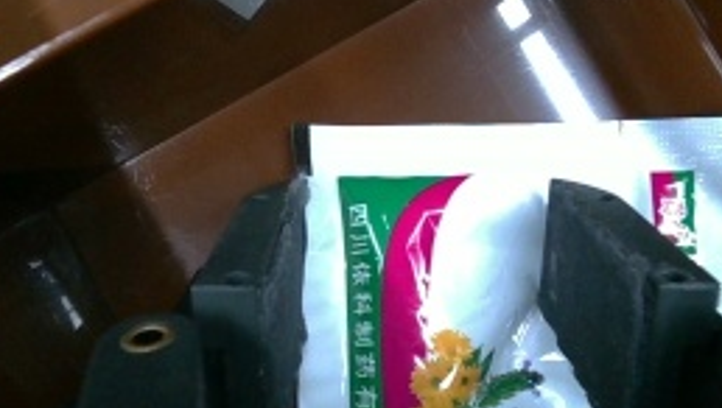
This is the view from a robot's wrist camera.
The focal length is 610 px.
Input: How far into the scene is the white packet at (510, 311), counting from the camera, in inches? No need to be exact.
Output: approx. 4 in
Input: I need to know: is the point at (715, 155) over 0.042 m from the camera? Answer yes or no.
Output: yes
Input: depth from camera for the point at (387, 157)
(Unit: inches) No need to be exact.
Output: approx. 4 in
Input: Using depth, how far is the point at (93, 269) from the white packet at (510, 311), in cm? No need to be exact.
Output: approx. 7 cm
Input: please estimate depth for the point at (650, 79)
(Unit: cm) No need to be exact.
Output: approx. 11 cm
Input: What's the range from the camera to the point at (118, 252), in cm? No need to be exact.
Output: approx. 11 cm
